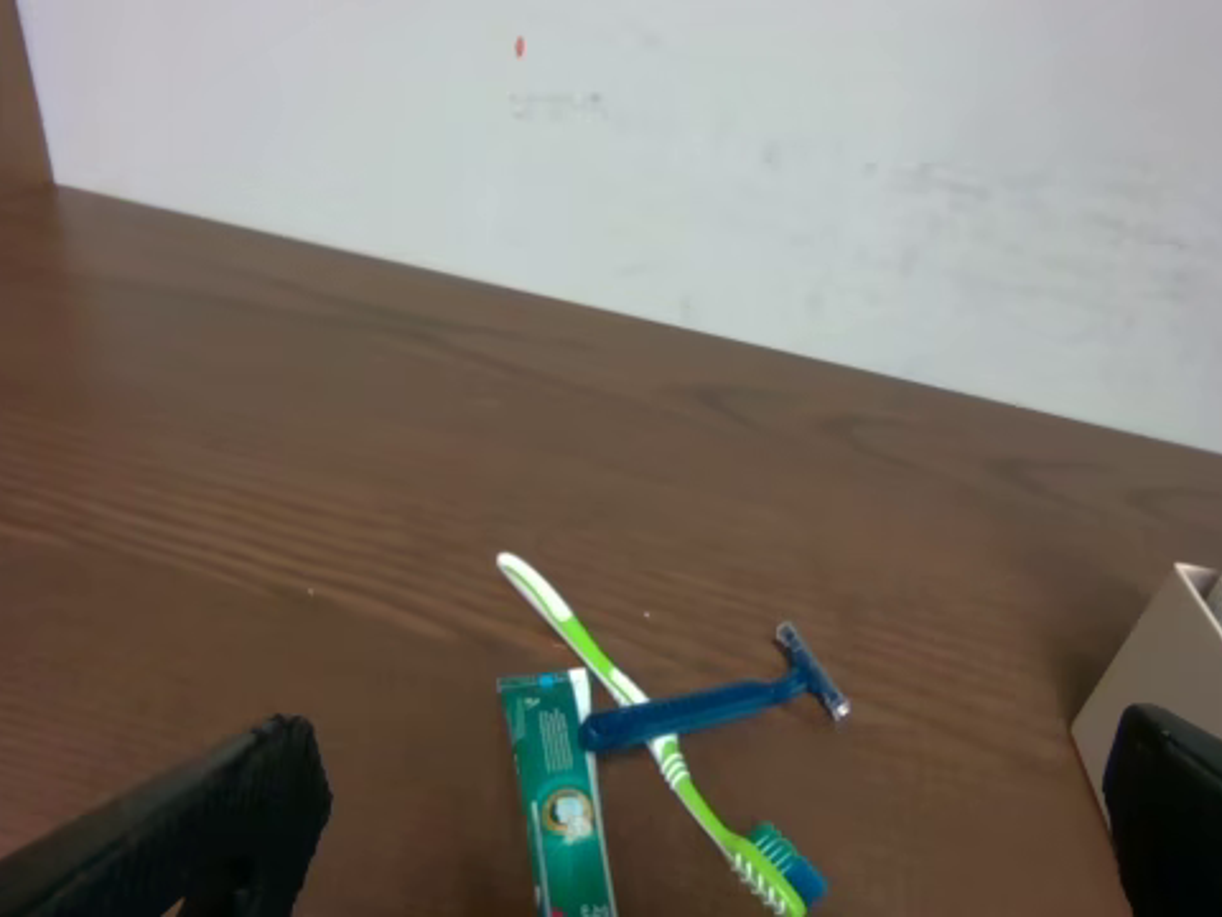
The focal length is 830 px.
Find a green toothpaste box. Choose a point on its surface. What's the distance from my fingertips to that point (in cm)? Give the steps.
Where the fingertips would meet: at (688, 753), depth ~ 9.5 cm
Green toothpaste box: at (546, 701), depth ~ 29.1 cm
Ahead = object depth - fingertip depth = 29.1 - 9.5 = 19.6 cm
Right of the fingertips ~ -5.2 cm
Down from the fingertips ~ 5.1 cm
Total distance = sqrt(ahead**2 + right**2 + down**2) = sqrt(19.6**2 + (-5.2)**2 + 5.1**2) = 20.9 cm
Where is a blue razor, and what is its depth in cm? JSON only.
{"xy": [625, 727], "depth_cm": 28.5}
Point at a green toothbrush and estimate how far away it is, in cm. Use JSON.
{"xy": [759, 854], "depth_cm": 26.0}
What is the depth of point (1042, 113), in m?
0.51
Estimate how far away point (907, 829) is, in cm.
28.9
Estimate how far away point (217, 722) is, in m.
0.27
